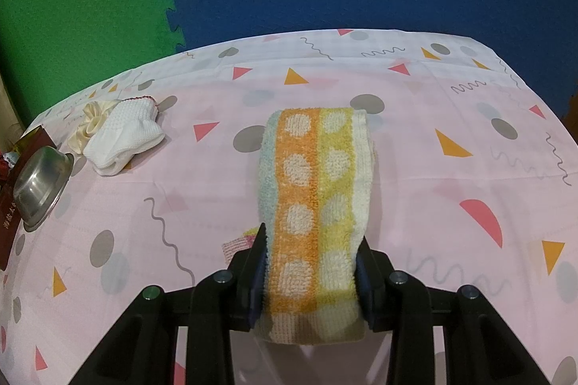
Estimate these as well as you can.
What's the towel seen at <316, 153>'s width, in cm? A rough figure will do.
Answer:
About 4 centimeters.
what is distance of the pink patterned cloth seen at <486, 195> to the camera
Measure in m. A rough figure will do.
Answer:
About 0.13 meters.
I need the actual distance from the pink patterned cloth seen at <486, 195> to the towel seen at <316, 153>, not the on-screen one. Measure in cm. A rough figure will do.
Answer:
About 12 centimeters.
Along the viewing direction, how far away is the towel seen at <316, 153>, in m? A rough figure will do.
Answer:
About 0.12 meters.
